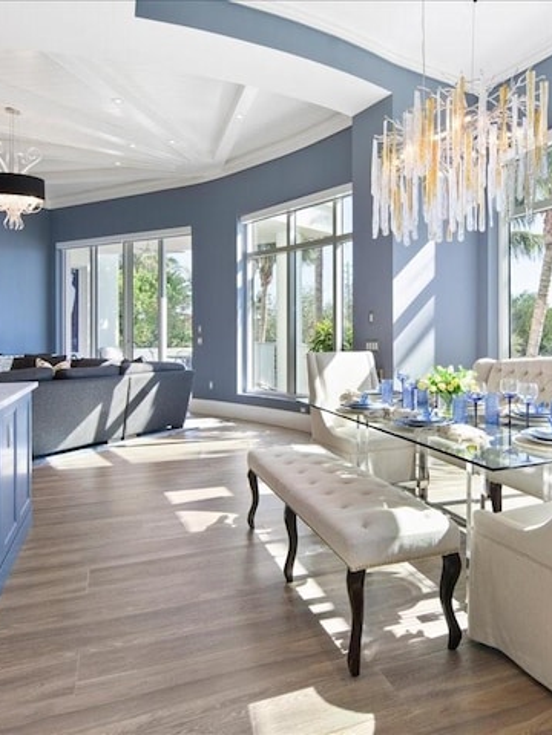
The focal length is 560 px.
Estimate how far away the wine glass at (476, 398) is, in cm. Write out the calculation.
Edge pixels: (479, 382), (472, 424)
Actual span ≈ 23.3 cm
Span in pixels = √((479 − 472)² + (424 − 382)²) = 43 px
Distance from the camera = focal length × actual span ÷ span in pixels = 560 × 23.3 ÷ 43 = 303.4 cm
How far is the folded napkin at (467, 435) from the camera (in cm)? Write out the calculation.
Edge pixels: (437, 429), (490, 438)
Actual span ≈ 25.0 cm
Span in pixels = √((490 − 437)² + (438 − 429)²) = 54 px
Distance from the camera = focal length × actual span ÷ span in pixels = 560 × 25.0 ÷ 54 = 259.3 cm
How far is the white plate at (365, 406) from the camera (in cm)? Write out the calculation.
Edge pixels: (343, 405), (387, 407)
Actual span ≈ 26.2 cm
Span in pixels = √((387 − 343)² + (407 − 405)²) = 44 px
Distance from the camera = focal length × actual span ÷ span in pixels = 560 × 26.2 ÷ 44 = 333.5 cm
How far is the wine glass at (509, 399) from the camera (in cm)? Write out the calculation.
Edge pixels: (509, 378), (509, 430)
Actual span ≈ 27.9 cm
Span in pixels = 430 − 378 = 52 px
Distance from the camera = focal length × actual span ÷ span in pixels = 560 × 27.9 ÷ 52 = 300.5 cm
